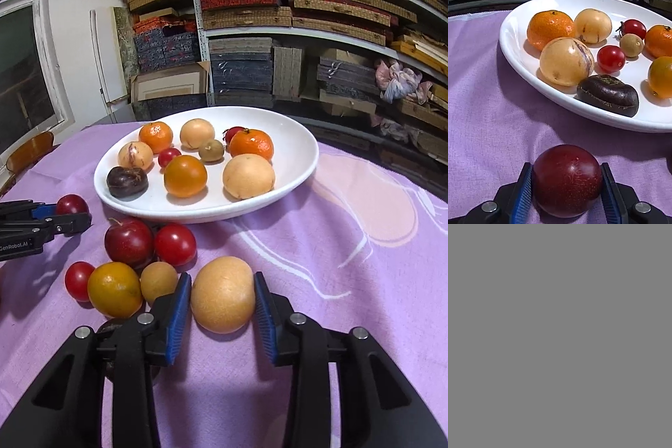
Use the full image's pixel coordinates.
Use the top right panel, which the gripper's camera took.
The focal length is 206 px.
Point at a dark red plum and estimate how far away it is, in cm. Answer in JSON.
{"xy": [567, 181], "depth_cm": 9.5}
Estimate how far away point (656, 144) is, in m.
0.156
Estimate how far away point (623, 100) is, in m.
0.135
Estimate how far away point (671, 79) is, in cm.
15.9
